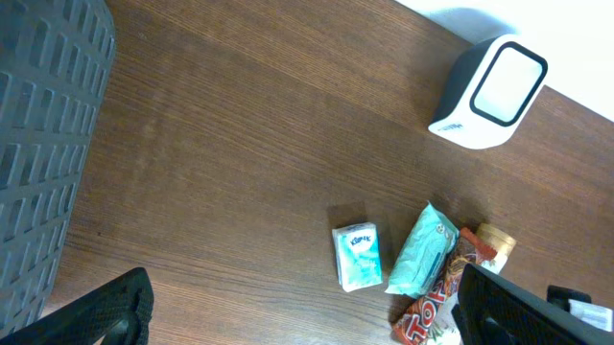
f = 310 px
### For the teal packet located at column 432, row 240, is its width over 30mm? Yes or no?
Yes

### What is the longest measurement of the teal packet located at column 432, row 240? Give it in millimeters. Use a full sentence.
The actual length of the teal packet located at column 432, row 240 is close to 115mm.

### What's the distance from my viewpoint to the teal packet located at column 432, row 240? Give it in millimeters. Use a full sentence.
Judging by eye, the teal packet located at column 432, row 240 is 400mm from the camera.

